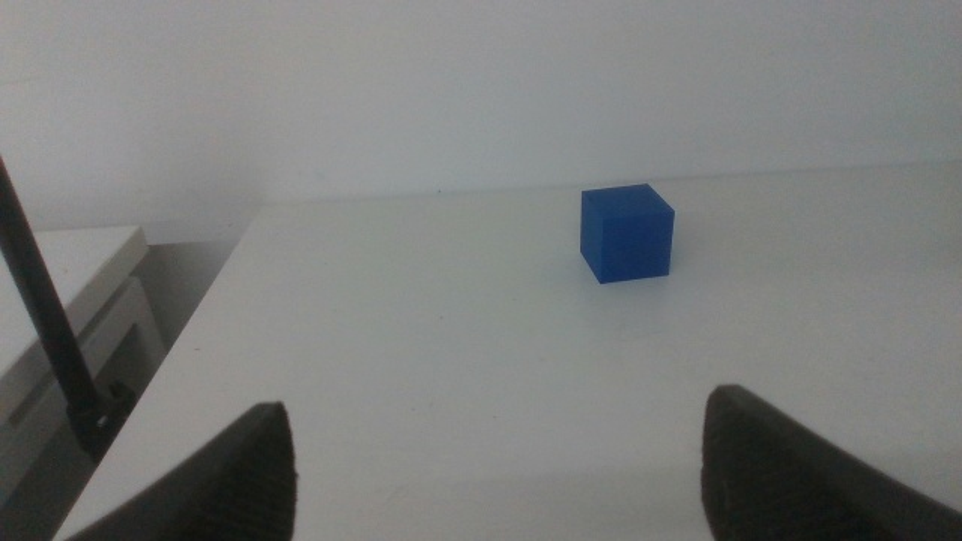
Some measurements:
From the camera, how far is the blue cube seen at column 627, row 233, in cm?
46.4

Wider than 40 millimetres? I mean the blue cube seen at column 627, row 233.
Yes.

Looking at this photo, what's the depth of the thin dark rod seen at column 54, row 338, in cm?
45.4

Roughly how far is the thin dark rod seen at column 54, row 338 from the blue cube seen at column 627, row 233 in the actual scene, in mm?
389

